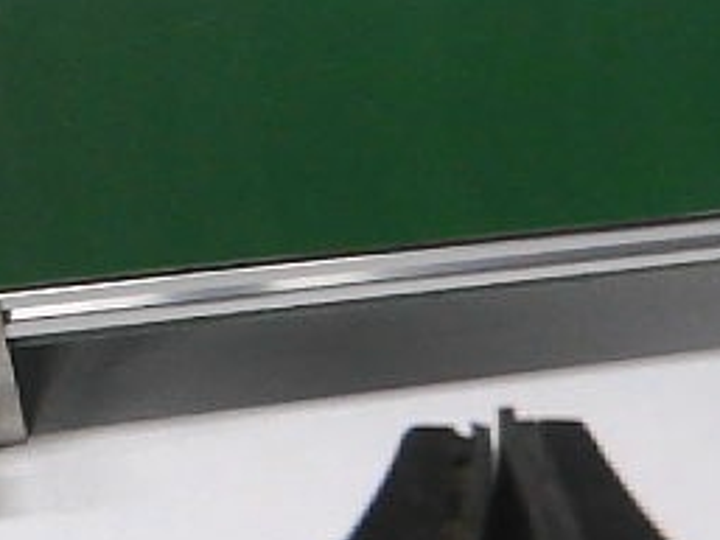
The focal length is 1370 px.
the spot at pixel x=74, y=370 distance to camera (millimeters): 464
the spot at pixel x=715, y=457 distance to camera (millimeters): 445
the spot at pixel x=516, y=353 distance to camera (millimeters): 471
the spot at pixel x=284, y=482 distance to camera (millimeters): 439
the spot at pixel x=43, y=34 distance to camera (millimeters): 471
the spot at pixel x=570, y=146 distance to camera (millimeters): 439
